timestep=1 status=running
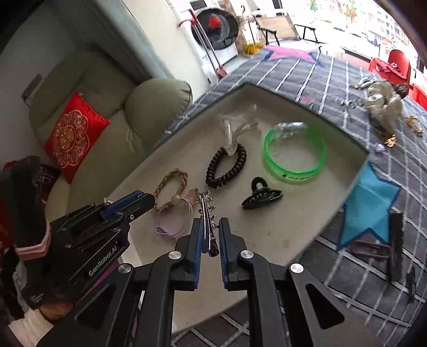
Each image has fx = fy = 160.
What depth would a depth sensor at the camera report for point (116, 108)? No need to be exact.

78cm

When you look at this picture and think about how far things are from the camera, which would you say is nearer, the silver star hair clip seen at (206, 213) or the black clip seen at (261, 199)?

The silver star hair clip

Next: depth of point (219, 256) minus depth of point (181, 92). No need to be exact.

-31cm

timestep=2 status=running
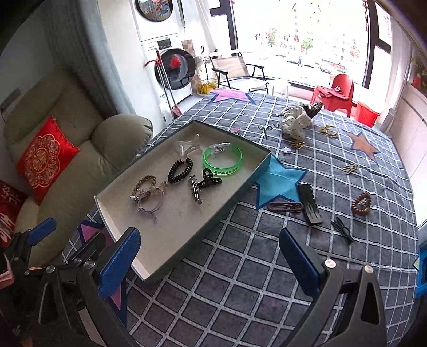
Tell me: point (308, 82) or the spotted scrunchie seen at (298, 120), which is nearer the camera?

The spotted scrunchie seen at (298, 120)

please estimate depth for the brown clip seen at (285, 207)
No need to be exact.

24cm

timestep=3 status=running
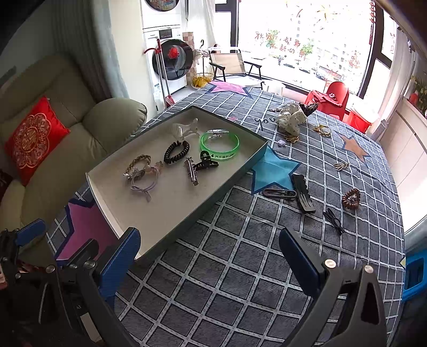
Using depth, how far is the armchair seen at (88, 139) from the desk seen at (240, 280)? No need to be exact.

68cm

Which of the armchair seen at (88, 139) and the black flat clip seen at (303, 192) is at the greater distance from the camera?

The armchair

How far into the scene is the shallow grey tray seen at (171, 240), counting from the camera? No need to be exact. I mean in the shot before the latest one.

23cm

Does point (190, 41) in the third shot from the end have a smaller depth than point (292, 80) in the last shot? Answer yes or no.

Yes

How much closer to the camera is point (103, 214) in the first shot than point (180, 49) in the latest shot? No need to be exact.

117cm

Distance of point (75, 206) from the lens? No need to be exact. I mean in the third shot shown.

25cm

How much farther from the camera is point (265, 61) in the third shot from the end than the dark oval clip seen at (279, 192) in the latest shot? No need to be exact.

5cm

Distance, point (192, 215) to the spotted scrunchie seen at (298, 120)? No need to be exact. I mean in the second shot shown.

30cm

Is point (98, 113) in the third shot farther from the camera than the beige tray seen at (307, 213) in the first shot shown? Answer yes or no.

Yes

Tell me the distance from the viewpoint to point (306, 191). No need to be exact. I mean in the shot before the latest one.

25cm

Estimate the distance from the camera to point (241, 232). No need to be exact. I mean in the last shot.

22cm

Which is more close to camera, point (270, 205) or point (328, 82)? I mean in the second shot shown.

Point (270, 205)

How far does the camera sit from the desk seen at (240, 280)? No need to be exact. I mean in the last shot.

18cm

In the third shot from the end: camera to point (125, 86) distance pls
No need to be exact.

77cm

